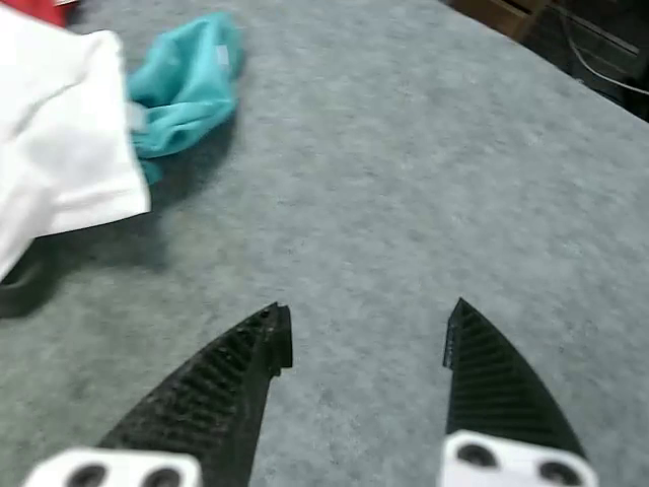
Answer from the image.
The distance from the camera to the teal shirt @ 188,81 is 27.6 centimeters.
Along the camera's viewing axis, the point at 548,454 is 7.6 centimeters out.
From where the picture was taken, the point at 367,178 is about 28.8 centimeters away.
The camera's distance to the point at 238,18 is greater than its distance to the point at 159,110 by 5.3 centimeters.
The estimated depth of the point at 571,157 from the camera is 29.5 centimeters.
